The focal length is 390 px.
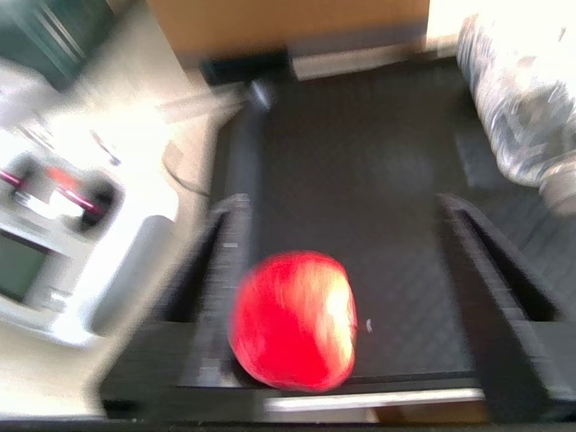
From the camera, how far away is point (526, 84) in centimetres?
24.1

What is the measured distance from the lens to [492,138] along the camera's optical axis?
0.274 metres

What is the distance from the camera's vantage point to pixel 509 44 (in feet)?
0.851

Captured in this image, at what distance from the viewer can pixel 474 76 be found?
290 mm

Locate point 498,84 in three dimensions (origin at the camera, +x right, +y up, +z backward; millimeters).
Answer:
(146, 91, -260)

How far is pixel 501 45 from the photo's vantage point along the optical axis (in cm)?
26.4

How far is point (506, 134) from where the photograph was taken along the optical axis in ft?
0.857

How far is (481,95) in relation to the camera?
278 millimetres

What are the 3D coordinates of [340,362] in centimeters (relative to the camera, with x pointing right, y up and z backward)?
(2.8, -7.9, -20.6)

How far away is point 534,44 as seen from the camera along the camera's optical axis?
0.256 m

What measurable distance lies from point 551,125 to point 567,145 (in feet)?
0.055

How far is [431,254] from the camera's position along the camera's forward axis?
27.4cm

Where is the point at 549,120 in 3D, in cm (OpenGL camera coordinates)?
(16.8, 6.1, -23.7)
